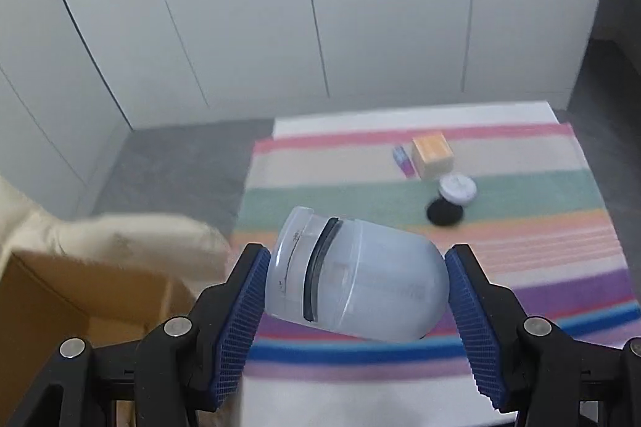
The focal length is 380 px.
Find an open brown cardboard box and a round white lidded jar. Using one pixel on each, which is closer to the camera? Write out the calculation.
Open brown cardboard box: at (49, 333), depth ≈ 39.2 cm
Round white lidded jar: at (456, 189), depth ≈ 55.3 cm
Comparison: 39.2 < 55.3
Closer: open brown cardboard box
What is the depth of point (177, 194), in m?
1.219
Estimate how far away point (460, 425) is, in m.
0.355
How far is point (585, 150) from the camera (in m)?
1.174
